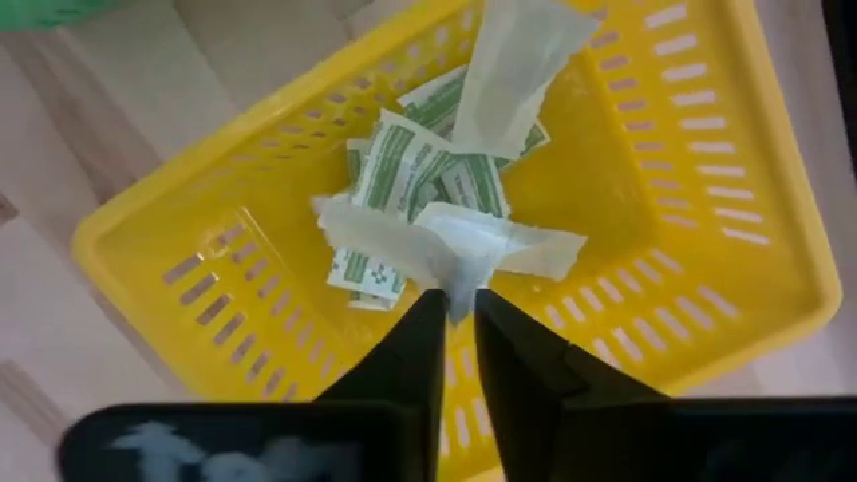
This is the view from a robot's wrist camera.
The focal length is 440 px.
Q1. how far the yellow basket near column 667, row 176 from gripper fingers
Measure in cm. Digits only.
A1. 8.0

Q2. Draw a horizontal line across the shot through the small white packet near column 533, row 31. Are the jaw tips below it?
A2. yes

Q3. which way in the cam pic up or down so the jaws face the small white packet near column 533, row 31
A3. up

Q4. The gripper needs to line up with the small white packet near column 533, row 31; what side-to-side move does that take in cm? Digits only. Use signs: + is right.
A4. +1.1

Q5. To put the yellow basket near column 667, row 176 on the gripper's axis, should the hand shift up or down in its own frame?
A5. up

